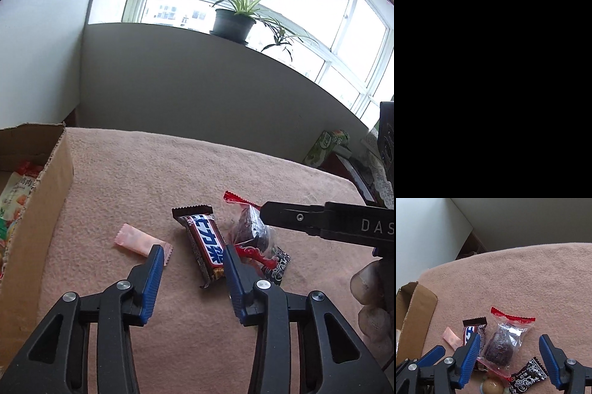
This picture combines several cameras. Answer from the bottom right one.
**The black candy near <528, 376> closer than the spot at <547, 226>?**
Yep.

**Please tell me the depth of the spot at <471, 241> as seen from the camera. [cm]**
76.6

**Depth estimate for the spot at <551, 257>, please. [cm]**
17.7

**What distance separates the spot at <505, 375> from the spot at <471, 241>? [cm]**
79.9

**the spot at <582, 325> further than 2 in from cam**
Yep.

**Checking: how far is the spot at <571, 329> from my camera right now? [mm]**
121

